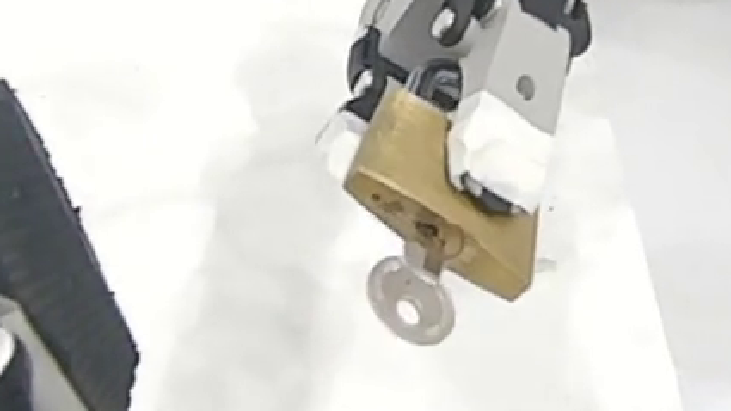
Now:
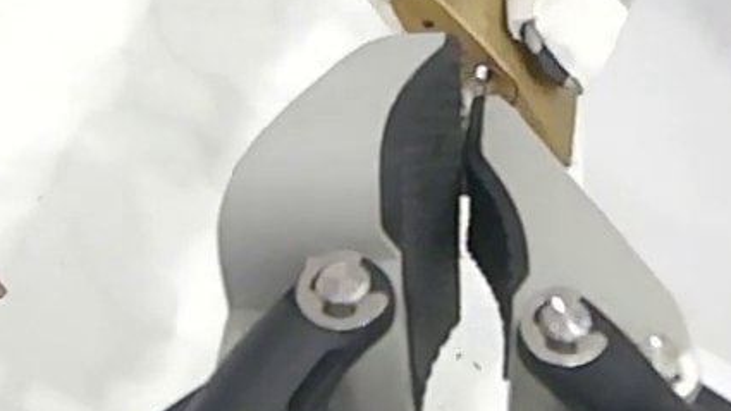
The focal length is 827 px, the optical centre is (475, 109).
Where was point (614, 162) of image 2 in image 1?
[715, 233]
